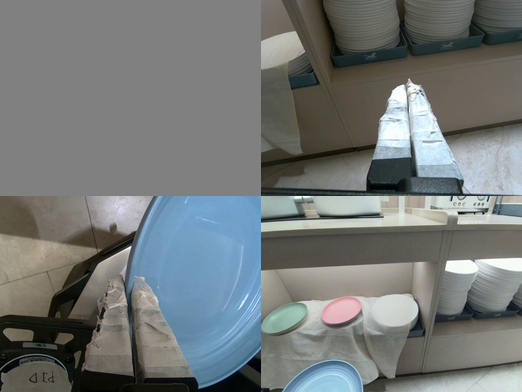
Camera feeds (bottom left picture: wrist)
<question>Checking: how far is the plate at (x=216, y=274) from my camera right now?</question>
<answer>Roughly 193 millimetres.</answer>
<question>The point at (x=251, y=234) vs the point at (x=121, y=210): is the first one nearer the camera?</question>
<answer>Yes.</answer>
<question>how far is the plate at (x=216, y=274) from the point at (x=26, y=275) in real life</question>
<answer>Roughly 610 millimetres.</answer>
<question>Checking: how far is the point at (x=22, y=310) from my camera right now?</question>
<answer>Roughly 673 millimetres.</answer>
